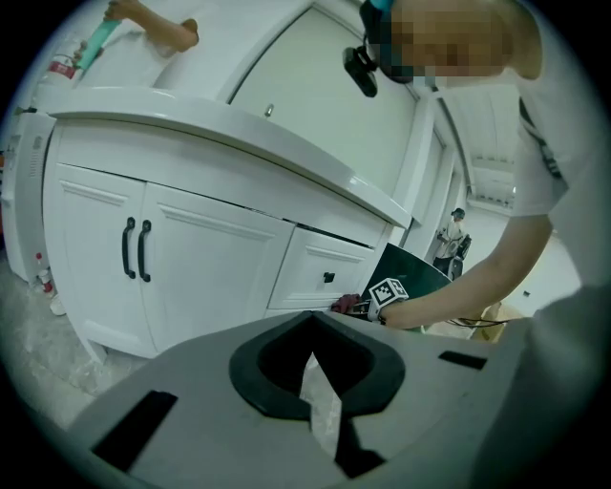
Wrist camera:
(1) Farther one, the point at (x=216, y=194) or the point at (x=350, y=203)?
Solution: The point at (x=350, y=203).
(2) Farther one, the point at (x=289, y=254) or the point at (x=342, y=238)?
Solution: The point at (x=342, y=238).
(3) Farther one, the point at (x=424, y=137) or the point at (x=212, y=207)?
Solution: The point at (x=424, y=137).
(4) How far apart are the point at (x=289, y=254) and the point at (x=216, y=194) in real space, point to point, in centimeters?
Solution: 18.3 centimetres.
